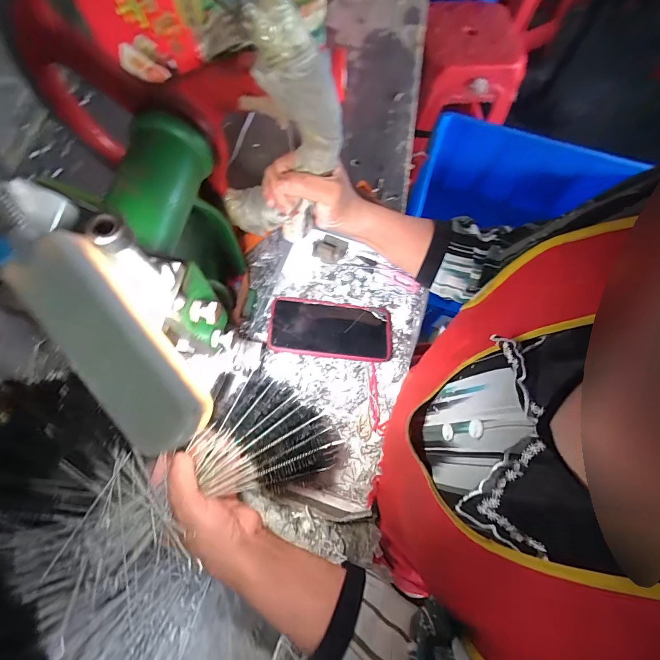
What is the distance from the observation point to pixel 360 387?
1.542ft

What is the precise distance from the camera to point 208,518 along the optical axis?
0.951 ft

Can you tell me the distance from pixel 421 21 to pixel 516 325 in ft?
2.643

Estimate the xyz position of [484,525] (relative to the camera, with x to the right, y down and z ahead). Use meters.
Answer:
(0.087, 0.111, 0.202)

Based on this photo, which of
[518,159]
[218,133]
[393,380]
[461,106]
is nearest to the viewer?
[218,133]

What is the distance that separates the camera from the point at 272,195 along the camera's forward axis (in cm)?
36.8

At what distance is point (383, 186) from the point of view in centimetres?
57.8

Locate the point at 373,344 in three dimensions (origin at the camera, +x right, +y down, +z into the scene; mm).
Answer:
(58, 19, 473)

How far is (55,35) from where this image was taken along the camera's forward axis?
0.861 ft

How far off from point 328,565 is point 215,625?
0.178 meters

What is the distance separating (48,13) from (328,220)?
25.7cm

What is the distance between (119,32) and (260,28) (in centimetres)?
48.2

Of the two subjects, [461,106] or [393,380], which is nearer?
[393,380]

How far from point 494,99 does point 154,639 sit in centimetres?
137.3

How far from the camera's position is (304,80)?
0.247 m

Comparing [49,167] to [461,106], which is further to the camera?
[461,106]

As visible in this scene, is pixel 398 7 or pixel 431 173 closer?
pixel 398 7

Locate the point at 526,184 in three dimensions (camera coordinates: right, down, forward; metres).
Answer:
(0.530, -0.394, 0.965)

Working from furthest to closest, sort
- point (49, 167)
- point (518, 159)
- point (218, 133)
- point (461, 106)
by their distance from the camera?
1. point (461, 106)
2. point (518, 159)
3. point (49, 167)
4. point (218, 133)

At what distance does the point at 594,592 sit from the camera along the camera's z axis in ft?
0.523

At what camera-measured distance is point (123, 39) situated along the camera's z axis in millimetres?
540

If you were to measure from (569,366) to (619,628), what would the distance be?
11.6cm

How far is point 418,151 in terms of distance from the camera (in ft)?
3.918
